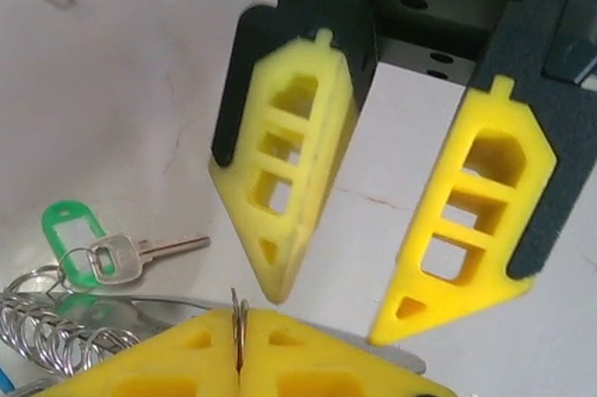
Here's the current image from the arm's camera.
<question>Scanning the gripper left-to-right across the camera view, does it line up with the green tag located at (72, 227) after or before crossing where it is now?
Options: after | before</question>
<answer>before</answer>
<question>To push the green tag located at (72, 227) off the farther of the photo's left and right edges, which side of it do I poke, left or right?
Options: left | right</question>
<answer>left</answer>
